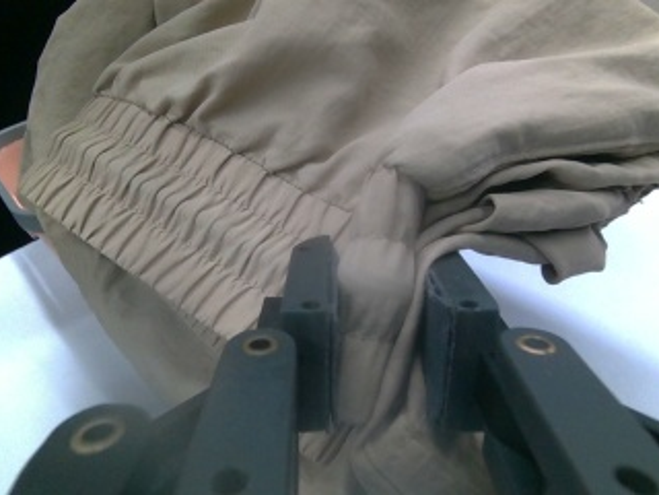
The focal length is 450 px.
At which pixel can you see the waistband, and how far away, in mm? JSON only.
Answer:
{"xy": [174, 221], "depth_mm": 164}

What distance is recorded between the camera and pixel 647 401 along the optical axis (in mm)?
226

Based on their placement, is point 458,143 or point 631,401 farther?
point 631,401

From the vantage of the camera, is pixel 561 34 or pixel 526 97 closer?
pixel 526 97

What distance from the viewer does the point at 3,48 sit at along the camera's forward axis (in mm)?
1011

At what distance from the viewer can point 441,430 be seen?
0.273ft

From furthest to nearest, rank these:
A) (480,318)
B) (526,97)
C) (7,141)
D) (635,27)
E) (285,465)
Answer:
1. (7,141)
2. (635,27)
3. (526,97)
4. (480,318)
5. (285,465)

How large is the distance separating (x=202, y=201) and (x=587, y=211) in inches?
4.88

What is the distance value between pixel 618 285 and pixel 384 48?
8.88 inches

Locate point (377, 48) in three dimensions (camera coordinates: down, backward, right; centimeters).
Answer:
(-7.3, -16.3, 1.8)

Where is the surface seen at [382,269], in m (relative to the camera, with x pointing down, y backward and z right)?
(0.004, -0.088, 0.010)

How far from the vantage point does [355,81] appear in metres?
0.163

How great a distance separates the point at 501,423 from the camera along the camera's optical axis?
0.070m

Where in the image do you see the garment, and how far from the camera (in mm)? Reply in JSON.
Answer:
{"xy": [379, 273], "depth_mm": 88}

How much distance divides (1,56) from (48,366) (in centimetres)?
104.0

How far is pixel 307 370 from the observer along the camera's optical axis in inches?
3.12

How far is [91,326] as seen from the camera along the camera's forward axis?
1.061 ft

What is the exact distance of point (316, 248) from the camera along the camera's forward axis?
105mm
